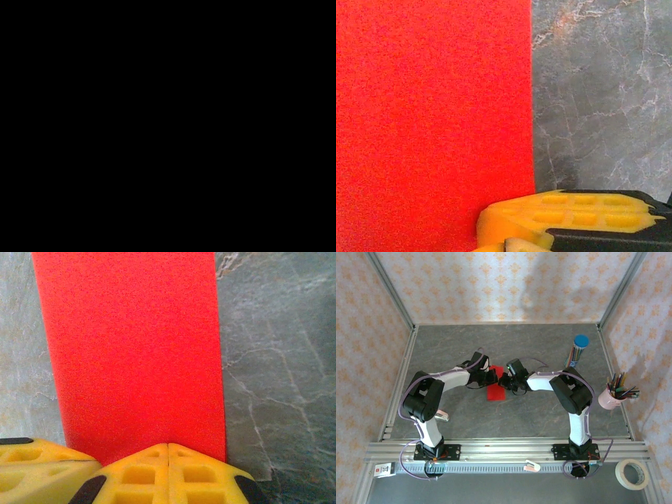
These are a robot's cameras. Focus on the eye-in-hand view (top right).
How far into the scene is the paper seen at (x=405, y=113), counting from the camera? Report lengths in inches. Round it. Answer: I'd say 4 in.
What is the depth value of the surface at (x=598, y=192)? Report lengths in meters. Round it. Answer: 0.13 m from the camera.
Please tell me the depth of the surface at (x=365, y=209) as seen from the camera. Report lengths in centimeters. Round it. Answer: Around 9 cm.
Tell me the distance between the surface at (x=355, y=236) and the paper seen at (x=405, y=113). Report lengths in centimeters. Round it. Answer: I get 4 cm.
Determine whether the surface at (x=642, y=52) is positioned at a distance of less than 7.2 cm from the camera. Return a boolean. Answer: false
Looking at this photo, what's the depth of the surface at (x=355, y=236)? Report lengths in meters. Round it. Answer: 0.09 m from the camera.
